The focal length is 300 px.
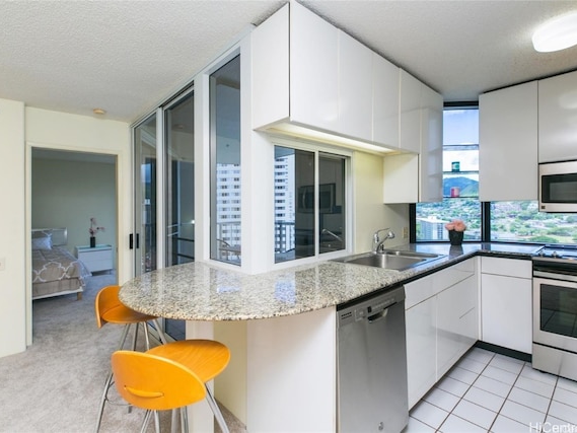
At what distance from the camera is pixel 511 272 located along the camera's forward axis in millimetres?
2595

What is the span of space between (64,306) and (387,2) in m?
5.28

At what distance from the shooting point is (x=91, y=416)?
198 cm

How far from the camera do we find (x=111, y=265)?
251 inches

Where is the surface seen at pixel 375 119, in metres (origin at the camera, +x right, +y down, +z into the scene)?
(0.62, -0.69, 2.12)

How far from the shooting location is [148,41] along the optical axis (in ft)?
6.41

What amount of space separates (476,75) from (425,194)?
3.59ft

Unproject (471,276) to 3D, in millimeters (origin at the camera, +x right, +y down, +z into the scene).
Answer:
(1616, 530, 2648)

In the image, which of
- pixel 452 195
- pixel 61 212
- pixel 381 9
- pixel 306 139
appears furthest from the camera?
pixel 61 212

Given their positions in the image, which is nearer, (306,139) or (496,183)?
(306,139)

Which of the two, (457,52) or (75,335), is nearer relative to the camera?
(457,52)

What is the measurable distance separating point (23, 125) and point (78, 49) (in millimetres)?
1566

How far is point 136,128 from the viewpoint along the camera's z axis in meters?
3.64

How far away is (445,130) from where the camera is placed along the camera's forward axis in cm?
333

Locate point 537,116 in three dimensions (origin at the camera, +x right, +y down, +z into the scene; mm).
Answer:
(2212, -890, 2653)

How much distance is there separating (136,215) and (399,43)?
332cm

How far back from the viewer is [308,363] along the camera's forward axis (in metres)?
1.46

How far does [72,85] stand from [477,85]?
145 inches

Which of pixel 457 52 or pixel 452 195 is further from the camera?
pixel 452 195

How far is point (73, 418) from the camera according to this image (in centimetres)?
197

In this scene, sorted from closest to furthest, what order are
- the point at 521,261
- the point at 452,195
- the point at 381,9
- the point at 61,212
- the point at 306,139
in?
the point at 381,9
the point at 306,139
the point at 521,261
the point at 452,195
the point at 61,212

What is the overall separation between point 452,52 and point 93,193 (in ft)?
23.3

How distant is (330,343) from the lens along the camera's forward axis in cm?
138
